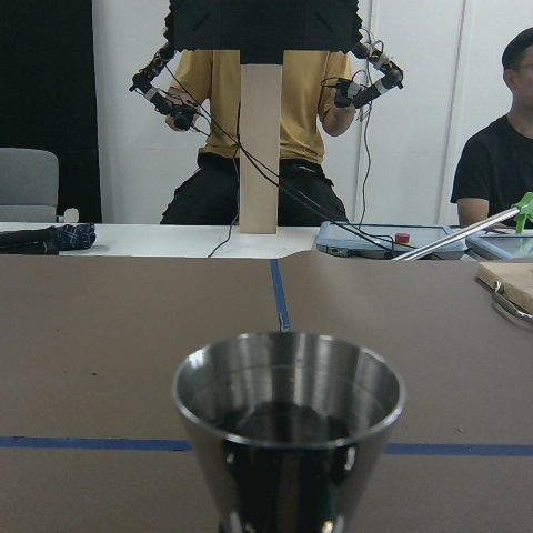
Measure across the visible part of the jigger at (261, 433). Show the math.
Real size ≈ 7.0 cm
Endpoints: (188, 433), (388, 433)
Size in the image = 388 - 188 = 200 px
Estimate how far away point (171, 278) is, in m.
0.599
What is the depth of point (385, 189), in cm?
256.6
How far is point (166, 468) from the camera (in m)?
0.277
